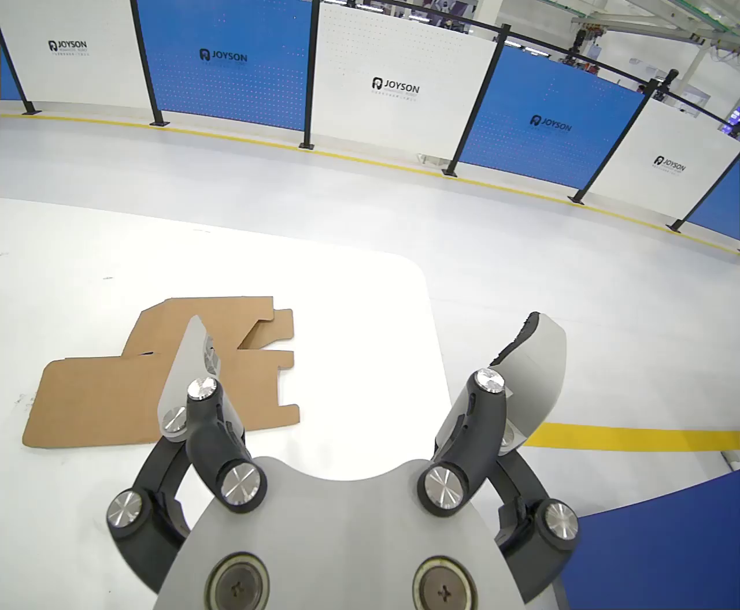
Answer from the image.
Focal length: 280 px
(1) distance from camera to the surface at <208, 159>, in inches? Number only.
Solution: 84.9
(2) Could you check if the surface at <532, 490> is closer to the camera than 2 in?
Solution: no
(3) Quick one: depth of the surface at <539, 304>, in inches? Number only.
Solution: 60.5
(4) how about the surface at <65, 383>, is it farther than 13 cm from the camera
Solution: yes
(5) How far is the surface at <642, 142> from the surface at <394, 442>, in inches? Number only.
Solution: 145.7
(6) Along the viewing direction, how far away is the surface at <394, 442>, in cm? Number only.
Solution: 25.9
